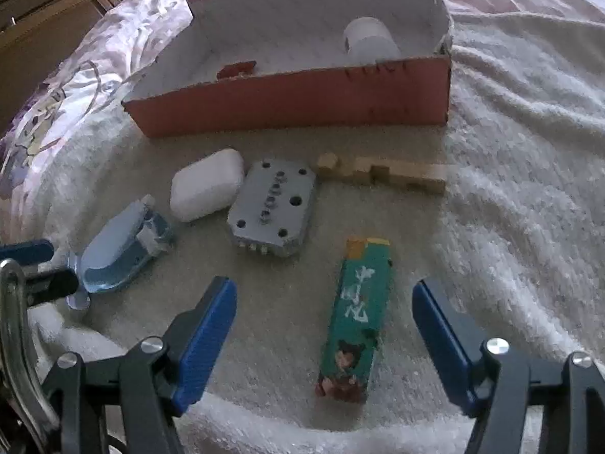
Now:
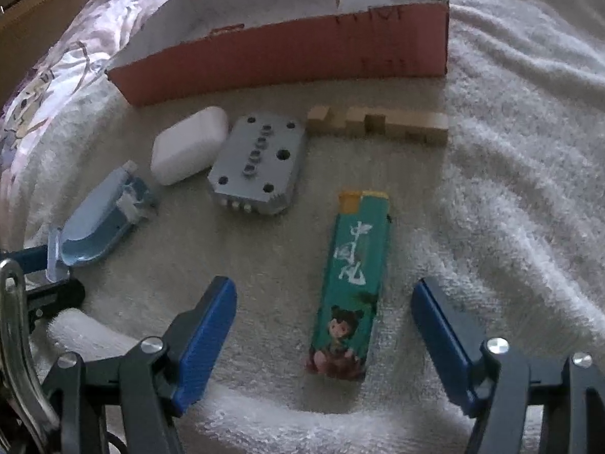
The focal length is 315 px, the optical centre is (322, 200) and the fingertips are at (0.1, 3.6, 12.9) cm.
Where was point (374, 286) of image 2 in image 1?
[376, 323]
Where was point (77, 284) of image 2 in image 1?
[97, 310]
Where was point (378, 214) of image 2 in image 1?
[381, 259]
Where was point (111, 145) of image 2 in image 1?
[127, 175]
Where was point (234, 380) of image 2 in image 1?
[250, 402]
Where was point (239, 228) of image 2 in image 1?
[255, 268]
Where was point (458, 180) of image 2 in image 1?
[453, 227]
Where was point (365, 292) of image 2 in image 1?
[367, 328]
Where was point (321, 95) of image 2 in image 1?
[330, 141]
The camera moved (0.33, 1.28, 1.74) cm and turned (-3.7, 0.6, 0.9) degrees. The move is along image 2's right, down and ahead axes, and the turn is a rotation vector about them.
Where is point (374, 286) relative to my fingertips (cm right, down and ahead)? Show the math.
Match in image 1: (376, 323)
Lens distortion: too large to triangulate
Depth by eye ≈ 11.7 cm
Right of the camera = (x − centre x) × depth ÷ focal length = (374 − 322) × 11.7 ÷ 315 = 1.9 cm
Down from the camera = (y − centre y) × depth ÷ focal length = (286 − 200) × 11.7 ÷ 315 = 3.2 cm
From the fingertips = (right, down, depth) − fingertips = (1.9, 3.2, 11.7) − (0.1, 3.6, 12.9) = (1.8, -0.4, -1.2) cm
Between the fingers? yes
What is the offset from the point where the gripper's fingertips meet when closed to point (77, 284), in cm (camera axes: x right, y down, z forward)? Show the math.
Match in image 1: (97, 310)
Lens distortion: too large to triangulate
Depth by eye ≈ 15.0 cm
Right of the camera ≈ -15.6 cm
Down from the camera ≈ 5.4 cm
From the fingertips = (right, down, depth) − fingertips = (-15.6, 5.4, 15.0) − (0.1, 3.6, 12.9) = (-15.7, 1.8, 2.1) cm
Between the fingers? no
